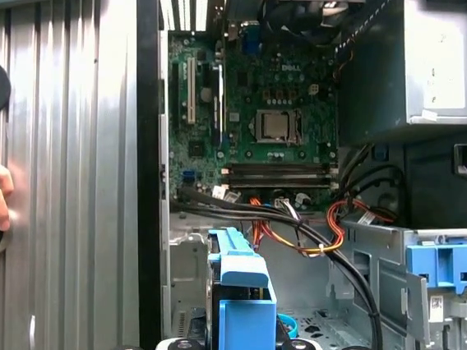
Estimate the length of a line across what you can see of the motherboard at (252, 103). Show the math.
True span ~ 21.7 cm
Opposite edges: (252, 26), (252, 194)
Span in the image = 194 - 26 = 168 px
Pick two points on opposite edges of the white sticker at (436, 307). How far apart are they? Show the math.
True span ~ 2.5 cm
Opposite edges: (436, 296), (436, 322)
Span in the image = 322 - 296 = 26 px
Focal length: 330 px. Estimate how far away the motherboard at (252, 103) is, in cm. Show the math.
Depth = focal length * true span / span in the image = 330 * 21.7 / 168 = 42.6 cm
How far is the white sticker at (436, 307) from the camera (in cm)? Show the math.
Depth = focal length * true span / span in the image = 330 * 2.5 / 26 = 31.7 cm
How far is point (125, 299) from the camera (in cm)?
44.7
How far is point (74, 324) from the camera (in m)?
0.445
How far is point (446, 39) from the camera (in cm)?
31.9
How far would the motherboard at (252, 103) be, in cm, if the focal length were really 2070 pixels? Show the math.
Depth = focal length * true span / span in the image = 2070 * 21.7 / 168 = 267.4 cm
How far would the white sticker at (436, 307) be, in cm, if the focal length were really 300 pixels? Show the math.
Depth = focal length * true span / span in the image = 300 * 2.5 / 26 = 28.8 cm
